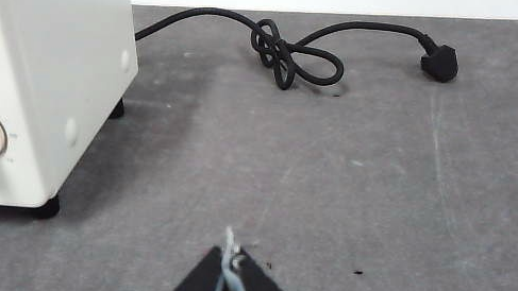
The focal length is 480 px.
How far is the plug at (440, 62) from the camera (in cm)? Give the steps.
Actual size ≈ 3.5 cm
Edges: (433, 51), (450, 79)
Apparent size = √((450 − 433)² + (79 − 51)²) = 33 px
Distance from the camera = focal length × actual size ÷ apparent size = 480 × 3.5 ÷ 33 = 50.9 cm
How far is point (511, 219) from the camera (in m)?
0.33
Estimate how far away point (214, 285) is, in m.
0.10
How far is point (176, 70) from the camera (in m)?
0.54
